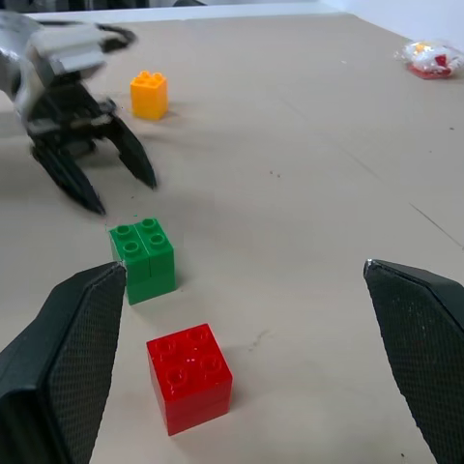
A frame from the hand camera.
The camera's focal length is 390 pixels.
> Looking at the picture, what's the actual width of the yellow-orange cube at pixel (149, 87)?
about 3.8 cm
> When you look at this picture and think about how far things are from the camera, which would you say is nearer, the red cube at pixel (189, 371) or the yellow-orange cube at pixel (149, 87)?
the red cube
